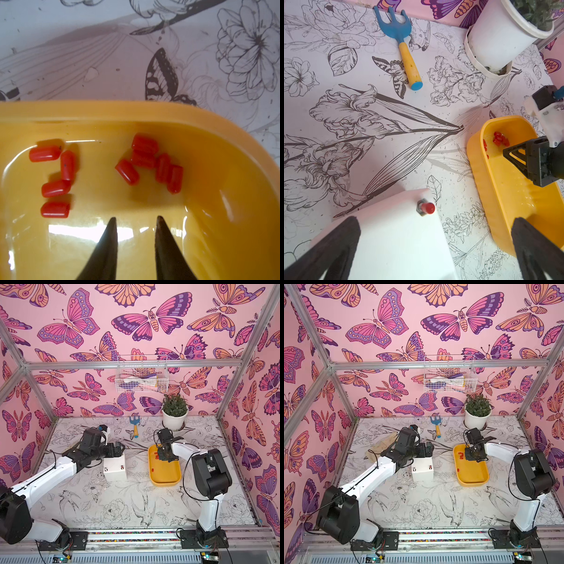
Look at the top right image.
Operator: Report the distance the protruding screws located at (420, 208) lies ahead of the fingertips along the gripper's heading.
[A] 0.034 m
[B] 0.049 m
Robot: B
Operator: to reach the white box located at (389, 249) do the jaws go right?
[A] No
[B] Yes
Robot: A
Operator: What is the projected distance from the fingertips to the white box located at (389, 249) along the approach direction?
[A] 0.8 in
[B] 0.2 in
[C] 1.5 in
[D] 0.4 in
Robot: A
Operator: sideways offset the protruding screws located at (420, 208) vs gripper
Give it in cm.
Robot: Left: 1.6 cm
